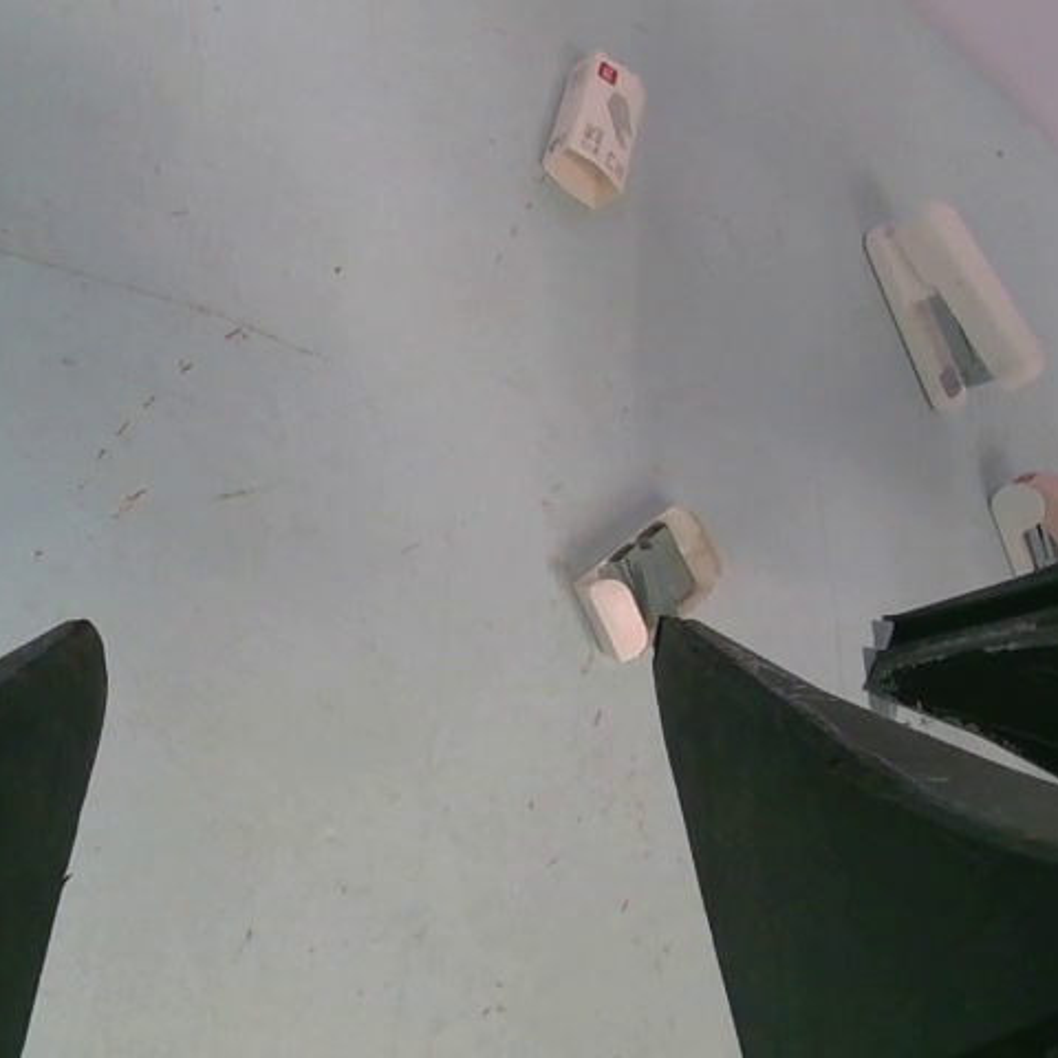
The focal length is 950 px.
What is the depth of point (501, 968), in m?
0.28
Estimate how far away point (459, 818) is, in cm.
28.6
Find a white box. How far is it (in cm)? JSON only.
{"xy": [600, 109], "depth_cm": 36.2}
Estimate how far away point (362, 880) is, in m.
0.27
